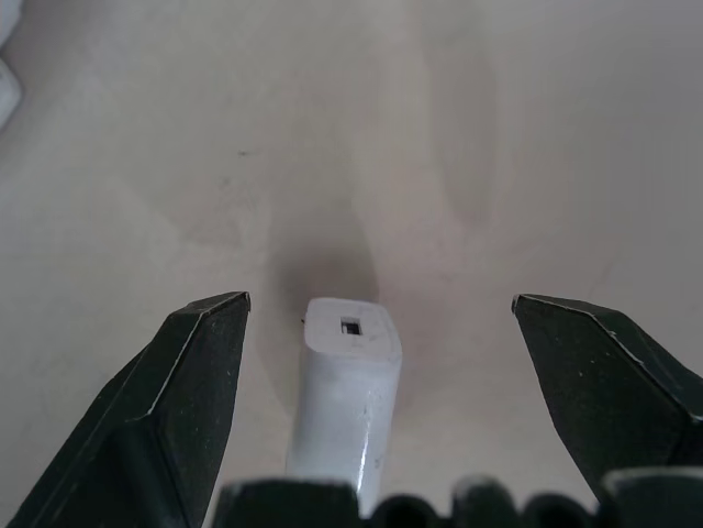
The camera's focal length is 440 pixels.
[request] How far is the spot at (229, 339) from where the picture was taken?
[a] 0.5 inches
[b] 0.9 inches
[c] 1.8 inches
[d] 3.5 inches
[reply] d
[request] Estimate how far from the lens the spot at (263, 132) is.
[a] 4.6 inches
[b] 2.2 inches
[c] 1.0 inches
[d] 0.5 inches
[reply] a
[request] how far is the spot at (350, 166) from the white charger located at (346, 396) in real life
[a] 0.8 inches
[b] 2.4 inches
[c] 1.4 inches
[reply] b
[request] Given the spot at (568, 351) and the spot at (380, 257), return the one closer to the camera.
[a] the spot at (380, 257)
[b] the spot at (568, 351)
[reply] b
